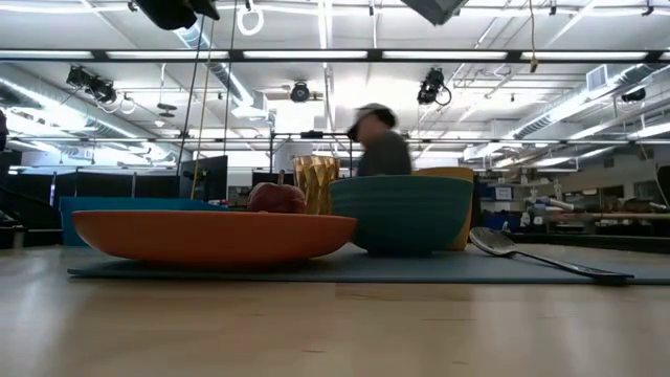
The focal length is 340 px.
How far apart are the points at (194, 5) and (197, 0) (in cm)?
1.5
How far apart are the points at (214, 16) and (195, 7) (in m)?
0.021
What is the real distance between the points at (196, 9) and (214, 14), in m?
0.021
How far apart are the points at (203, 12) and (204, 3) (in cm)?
2.5
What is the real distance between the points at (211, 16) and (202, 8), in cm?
1.2
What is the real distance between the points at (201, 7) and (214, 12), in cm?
1.4
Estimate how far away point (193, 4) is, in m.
0.386
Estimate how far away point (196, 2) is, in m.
0.381
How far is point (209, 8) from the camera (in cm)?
38.6
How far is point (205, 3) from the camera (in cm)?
37.6
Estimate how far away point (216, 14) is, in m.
0.399
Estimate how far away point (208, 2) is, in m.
0.379
